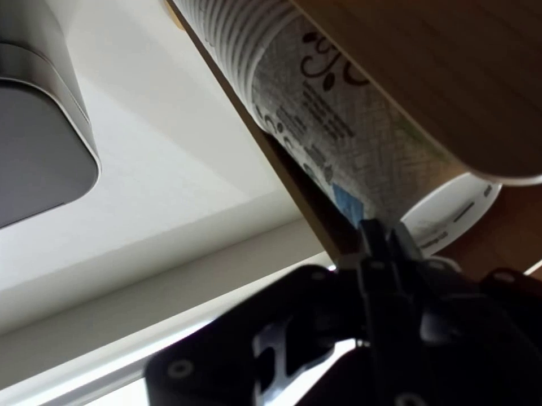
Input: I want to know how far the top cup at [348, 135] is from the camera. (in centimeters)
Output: About 17.6 cm.
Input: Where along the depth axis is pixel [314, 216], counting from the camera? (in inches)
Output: It's about 8.6 in away.
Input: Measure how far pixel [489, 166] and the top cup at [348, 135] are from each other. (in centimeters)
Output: 7.3 cm or so.
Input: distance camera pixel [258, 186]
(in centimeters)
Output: Roughly 82.2 cm from the viewpoint.
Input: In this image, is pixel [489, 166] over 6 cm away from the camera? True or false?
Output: True.
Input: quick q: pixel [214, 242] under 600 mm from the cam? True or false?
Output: False.
